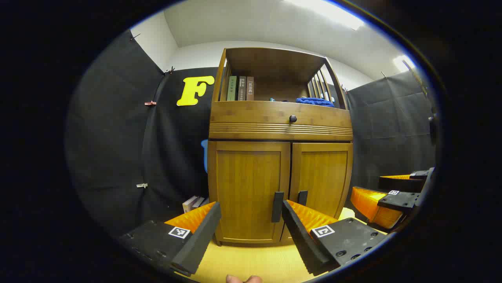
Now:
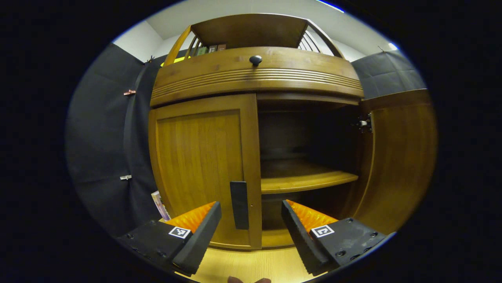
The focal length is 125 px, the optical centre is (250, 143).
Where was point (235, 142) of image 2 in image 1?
[276, 171]
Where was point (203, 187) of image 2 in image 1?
[251, 198]
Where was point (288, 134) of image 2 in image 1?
hidden
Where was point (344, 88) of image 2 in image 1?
[340, 136]
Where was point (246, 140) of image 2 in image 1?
[283, 169]
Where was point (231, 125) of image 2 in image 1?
[274, 162]
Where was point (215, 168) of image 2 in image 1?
[262, 185]
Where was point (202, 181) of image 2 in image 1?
[251, 194]
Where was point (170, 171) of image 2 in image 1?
[225, 188]
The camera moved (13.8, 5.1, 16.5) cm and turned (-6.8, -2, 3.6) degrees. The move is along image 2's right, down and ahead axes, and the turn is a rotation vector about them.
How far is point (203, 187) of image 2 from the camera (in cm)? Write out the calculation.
In image 1: (251, 198)
Lens distortion: too large to triangulate
Depth ≈ 25.9 cm
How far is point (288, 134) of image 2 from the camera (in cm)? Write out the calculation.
In image 1: hidden, so can't triangulate
Depth ≈ 58.2 cm
